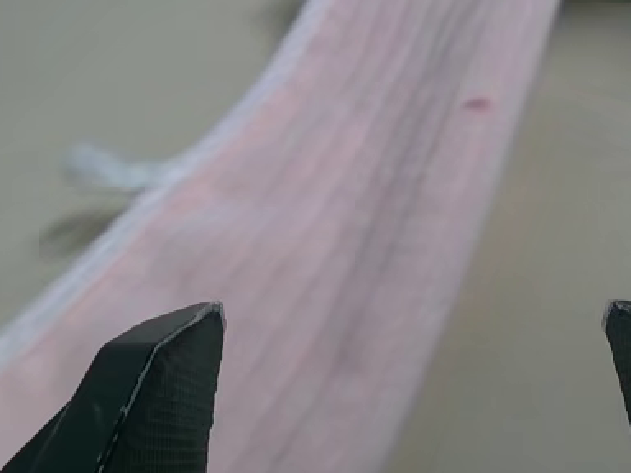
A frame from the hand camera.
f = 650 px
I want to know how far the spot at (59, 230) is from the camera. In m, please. 0.236 m
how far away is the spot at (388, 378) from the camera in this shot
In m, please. 0.167 m
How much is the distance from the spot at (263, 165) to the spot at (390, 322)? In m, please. 0.095 m
